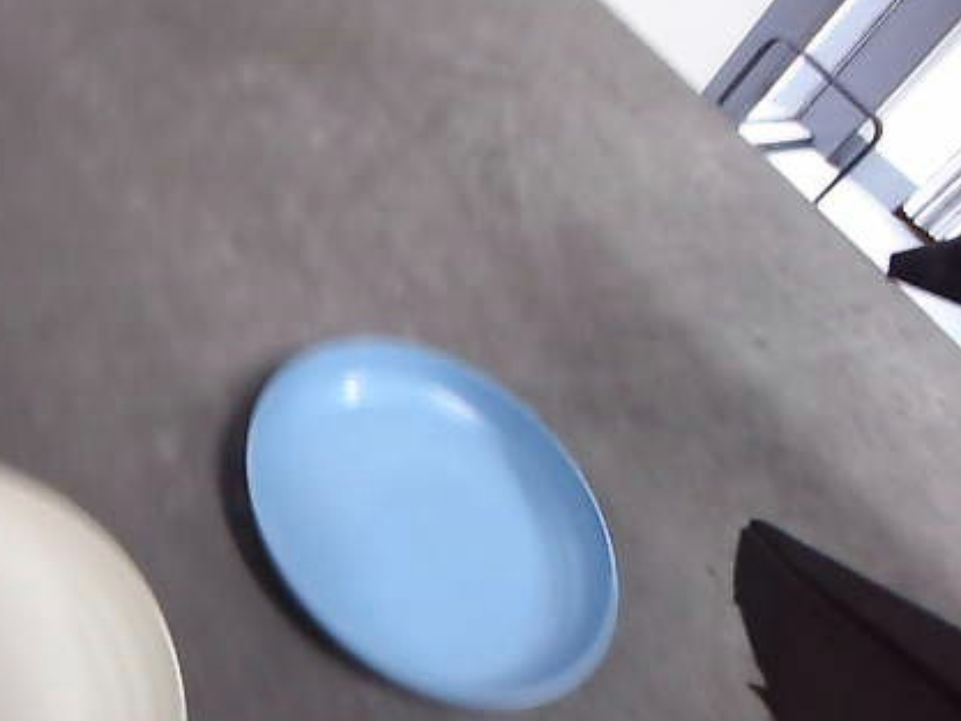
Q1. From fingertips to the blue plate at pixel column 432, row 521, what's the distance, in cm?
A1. Roughly 41.0 cm

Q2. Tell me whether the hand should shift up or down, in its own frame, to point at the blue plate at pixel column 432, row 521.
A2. Down

